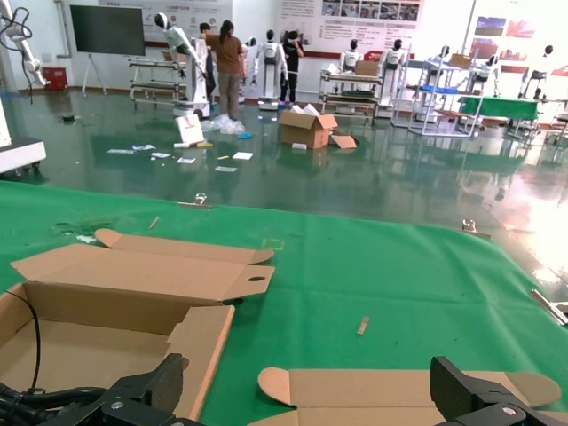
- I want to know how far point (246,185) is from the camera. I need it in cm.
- About 304.3 cm.
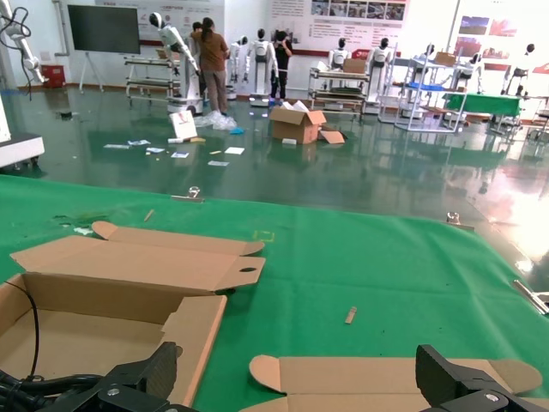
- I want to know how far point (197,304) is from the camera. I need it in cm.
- About 37.8 cm.
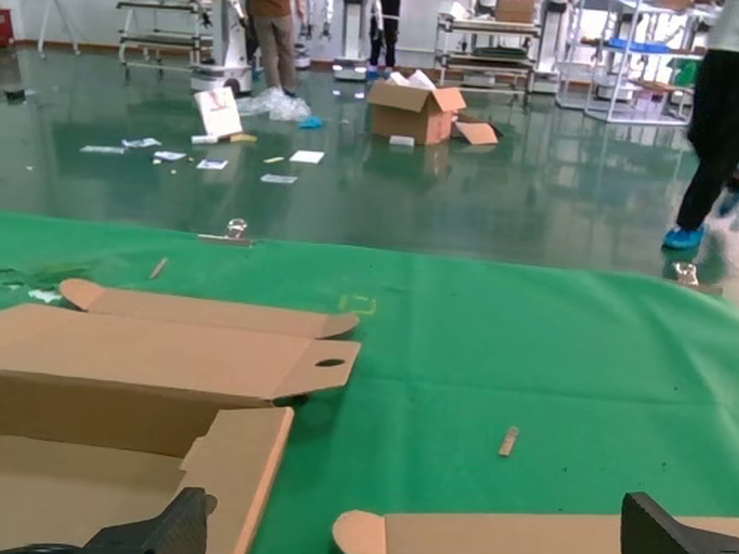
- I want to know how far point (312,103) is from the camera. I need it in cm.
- About 488.9 cm.
